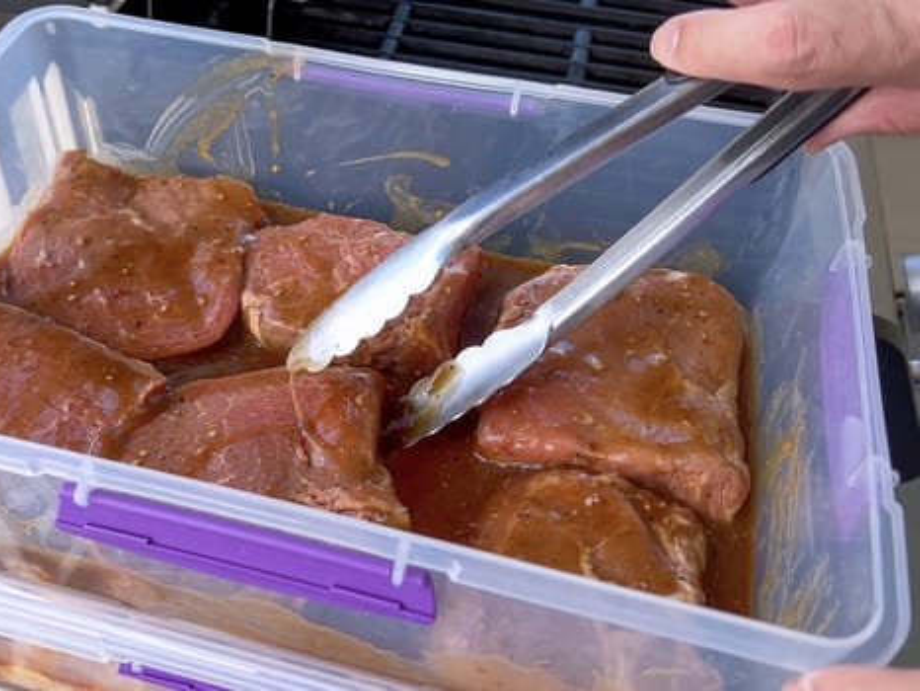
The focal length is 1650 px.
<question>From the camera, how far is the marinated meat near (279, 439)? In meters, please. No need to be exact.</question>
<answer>0.59 m or so.</answer>
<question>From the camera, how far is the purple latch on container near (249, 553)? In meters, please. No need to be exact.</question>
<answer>0.52 m or so.</answer>
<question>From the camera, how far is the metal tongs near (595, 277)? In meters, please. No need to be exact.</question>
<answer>0.56 m or so.</answer>
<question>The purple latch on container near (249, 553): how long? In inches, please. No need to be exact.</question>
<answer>Roughly 5 in.</answer>
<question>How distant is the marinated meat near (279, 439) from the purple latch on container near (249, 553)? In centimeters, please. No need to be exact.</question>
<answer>Looks like 8 cm.</answer>
